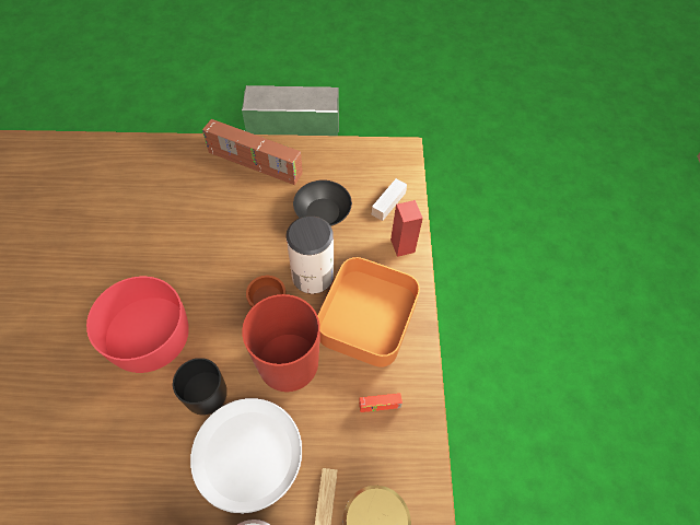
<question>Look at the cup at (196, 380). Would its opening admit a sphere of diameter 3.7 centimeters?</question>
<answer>yes</answer>
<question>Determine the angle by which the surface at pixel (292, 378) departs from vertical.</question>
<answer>3°</answer>
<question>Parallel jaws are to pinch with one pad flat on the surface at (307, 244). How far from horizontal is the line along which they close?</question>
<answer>89°</answer>
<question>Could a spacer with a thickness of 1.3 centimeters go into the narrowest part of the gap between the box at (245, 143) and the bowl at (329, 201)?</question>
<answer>yes</answer>
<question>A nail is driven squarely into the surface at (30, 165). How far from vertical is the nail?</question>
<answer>0°</answer>
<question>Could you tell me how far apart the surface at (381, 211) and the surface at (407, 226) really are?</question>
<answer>9.9 centimeters</answer>
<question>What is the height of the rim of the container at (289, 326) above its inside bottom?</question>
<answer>11.3 centimeters</answer>
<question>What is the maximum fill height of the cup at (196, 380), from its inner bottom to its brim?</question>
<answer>4.7 centimeters</answer>
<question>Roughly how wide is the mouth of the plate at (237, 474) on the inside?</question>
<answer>14.0 centimeters</answer>
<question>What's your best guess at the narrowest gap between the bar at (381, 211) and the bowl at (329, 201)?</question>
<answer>3.4 centimeters</answer>
